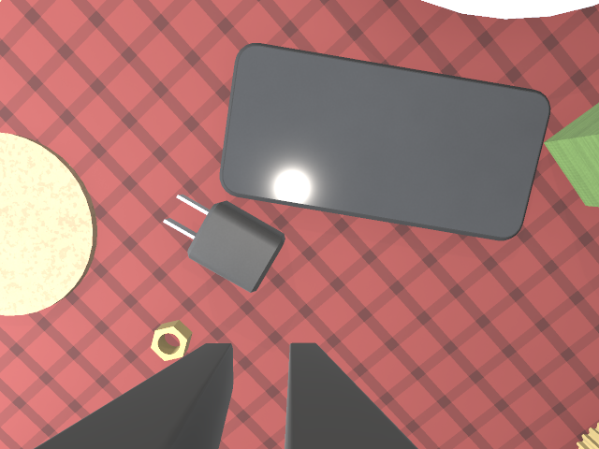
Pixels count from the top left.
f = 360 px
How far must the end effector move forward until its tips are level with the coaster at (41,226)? 7.6 cm
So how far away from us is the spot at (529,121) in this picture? 15.8 cm
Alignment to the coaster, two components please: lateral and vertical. left 11.2 cm / up 3.0 cm
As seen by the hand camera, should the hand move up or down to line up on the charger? up
